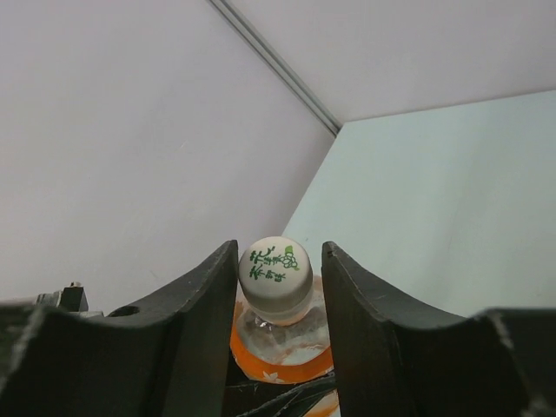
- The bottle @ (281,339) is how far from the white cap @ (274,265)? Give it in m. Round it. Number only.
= 0.05
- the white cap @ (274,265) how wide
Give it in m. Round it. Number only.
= 0.03
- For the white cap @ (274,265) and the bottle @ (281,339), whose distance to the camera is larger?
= bottle
